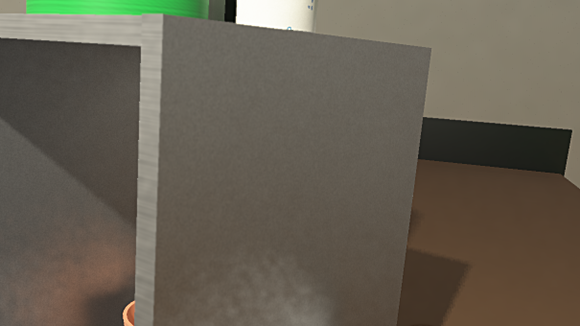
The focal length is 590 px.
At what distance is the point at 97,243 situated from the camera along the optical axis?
0.49 m

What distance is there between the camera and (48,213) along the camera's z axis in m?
0.44

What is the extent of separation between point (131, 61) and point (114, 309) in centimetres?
22.0

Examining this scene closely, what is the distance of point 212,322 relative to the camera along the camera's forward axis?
263mm

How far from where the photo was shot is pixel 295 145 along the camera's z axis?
0.974ft

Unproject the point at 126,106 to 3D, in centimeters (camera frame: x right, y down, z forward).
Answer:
(-13.9, -4.8, 49.1)

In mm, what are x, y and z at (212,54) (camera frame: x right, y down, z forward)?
(-31, -43, 234)

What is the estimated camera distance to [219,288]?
263mm

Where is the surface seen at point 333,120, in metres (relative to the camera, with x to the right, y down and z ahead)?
(0.023, -0.023, 0.324)

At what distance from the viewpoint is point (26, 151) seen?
1.372 feet

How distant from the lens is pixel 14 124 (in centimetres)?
40.7

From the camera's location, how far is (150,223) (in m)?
0.23

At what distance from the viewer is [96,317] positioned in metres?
0.50
